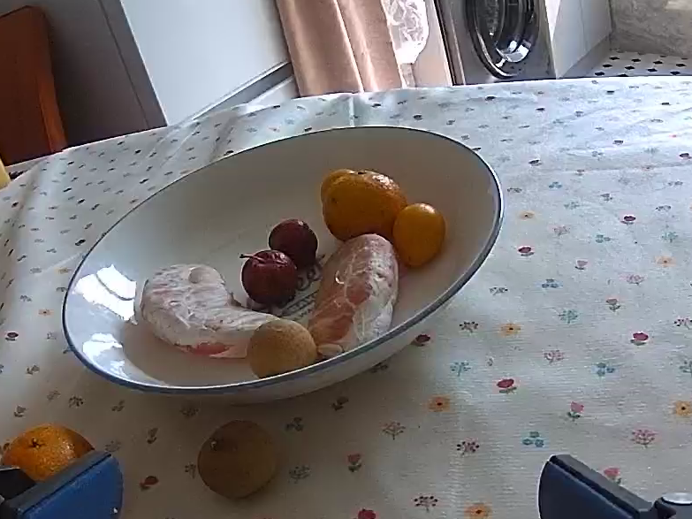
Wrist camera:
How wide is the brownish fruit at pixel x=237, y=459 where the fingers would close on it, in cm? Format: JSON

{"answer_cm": 2.5}

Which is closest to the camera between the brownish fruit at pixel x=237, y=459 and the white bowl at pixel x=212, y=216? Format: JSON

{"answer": "brownish fruit"}

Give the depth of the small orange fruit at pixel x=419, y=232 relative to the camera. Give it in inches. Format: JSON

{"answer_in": 11.5}

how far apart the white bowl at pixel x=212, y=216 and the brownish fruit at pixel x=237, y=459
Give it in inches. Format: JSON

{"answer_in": 7.2}

